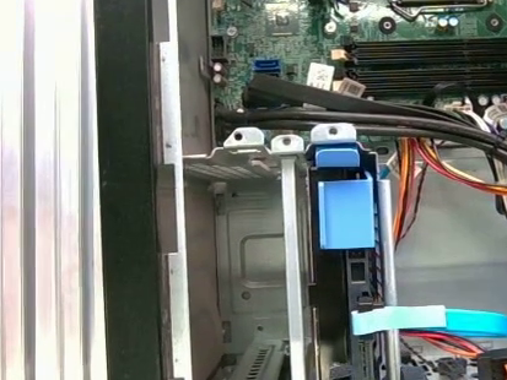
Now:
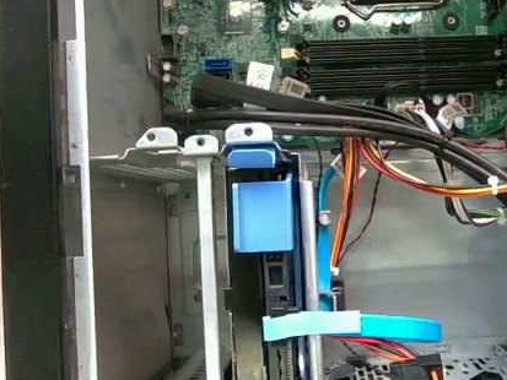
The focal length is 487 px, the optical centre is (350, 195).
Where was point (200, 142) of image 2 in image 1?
[286, 142]
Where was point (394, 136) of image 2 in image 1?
[449, 136]
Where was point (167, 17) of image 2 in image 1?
[216, 19]
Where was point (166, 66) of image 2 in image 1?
[217, 67]
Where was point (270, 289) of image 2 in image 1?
[352, 285]
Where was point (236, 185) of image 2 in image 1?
[322, 184]
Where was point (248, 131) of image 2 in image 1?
[333, 131]
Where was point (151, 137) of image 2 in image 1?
[238, 137]
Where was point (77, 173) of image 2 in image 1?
[172, 171]
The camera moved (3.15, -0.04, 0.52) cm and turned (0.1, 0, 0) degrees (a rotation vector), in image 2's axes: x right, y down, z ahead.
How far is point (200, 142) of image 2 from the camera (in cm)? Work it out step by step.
In image 1: (286, 142)
Lens distortion: small
With the camera's turn undone = (286, 142) rotated by (-0.1, 0, 0) degrees = (286, 143)
Parallax in x = 286 − 200 = 86 px
Pixels from centre = 286 − 350 = -64 px
Depth = (focal length × move right − pixels from centre × move ahead) ÷ parallax = (487 × 3.15 − (-64) × 0.52) ÷ 86 = (1534.05 − (-33.28)) ÷ 86 = 1567.33 ÷ 86 = 18.2 cm
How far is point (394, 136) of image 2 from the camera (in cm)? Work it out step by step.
In image 1: (449, 136)
Lens distortion: small
With the camera's turn undone = (449, 136) rotated by (-0.1, 0, 0) degrees = (449, 137)
Parallax in x = 449 − 394 = 55 px
Pixels from centre = 449 − 350 = 99 px
Depth = (focal length × move right − pixels from centre × move ahead) ÷ parallax = (487 × 3.15 − 99 × 0.52) ÷ 55 = (1534.05 − 51.48) ÷ 55 = 1482.57 ÷ 55 = 27.0 cm
